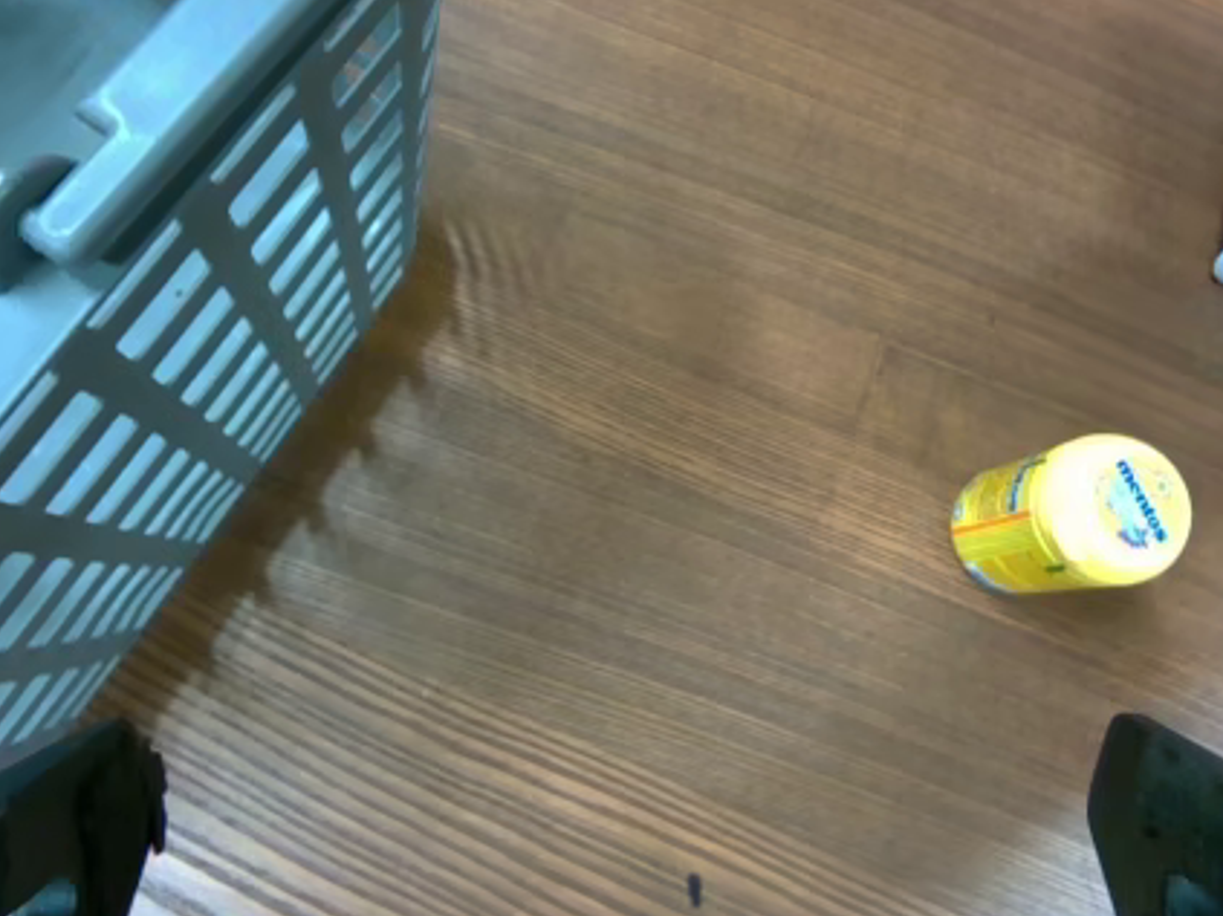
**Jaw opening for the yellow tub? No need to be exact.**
Approximately 5 cm

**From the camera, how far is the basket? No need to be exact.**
Approximately 13 cm

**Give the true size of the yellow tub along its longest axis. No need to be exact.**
Approximately 10 cm

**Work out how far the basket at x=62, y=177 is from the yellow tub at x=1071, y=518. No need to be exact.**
Approximately 33 cm

